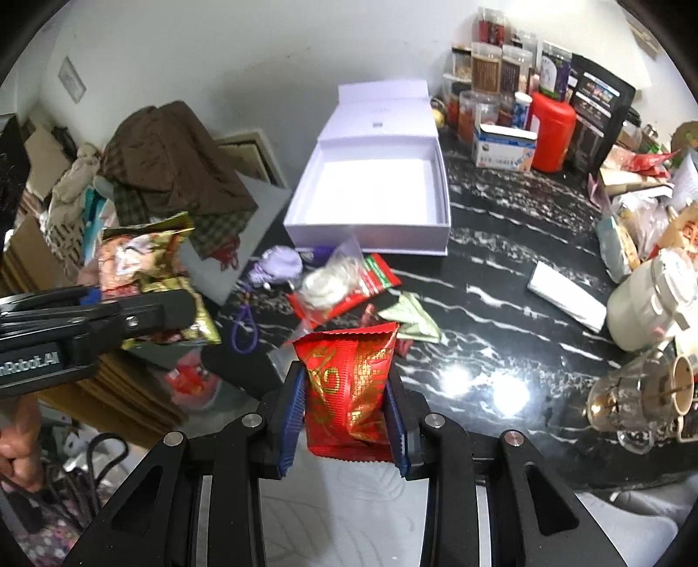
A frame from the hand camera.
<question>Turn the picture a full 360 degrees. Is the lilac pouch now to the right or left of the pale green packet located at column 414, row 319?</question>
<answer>left</answer>
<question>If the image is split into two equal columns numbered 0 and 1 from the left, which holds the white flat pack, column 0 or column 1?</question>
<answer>column 1</answer>
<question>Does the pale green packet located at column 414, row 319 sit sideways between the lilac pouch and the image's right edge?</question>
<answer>yes</answer>
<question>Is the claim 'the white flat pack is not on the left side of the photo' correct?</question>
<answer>yes</answer>
